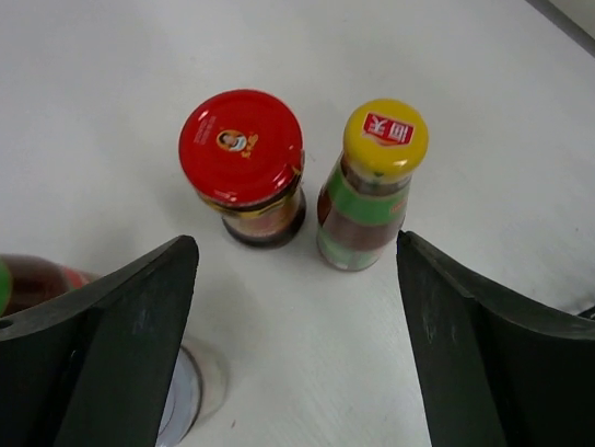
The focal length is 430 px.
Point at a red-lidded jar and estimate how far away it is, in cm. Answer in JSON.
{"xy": [240, 142], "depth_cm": 22.4}
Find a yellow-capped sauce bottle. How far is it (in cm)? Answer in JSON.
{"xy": [361, 205], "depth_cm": 19.9}
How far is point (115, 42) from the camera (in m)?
0.409
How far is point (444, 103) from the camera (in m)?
0.383
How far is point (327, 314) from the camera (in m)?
0.323
